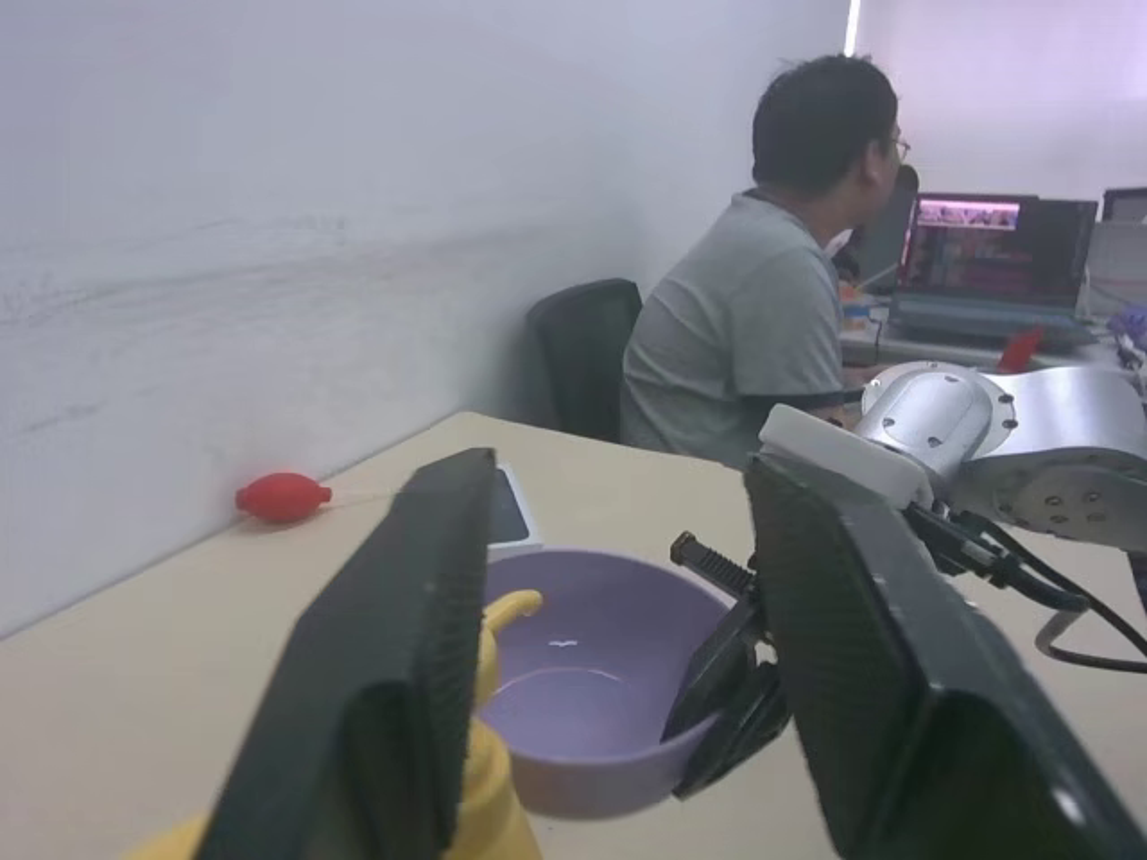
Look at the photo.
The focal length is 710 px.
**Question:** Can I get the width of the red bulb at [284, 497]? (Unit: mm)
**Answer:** Roughly 48 mm.

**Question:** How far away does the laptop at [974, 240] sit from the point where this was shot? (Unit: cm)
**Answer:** Roughly 142 cm.

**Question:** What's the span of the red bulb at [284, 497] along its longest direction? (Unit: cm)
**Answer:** Roughly 9 cm.

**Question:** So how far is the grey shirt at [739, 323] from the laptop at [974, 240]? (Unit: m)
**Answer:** Roughly 0.78 m.

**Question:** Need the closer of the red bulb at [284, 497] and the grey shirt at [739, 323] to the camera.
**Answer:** The red bulb.

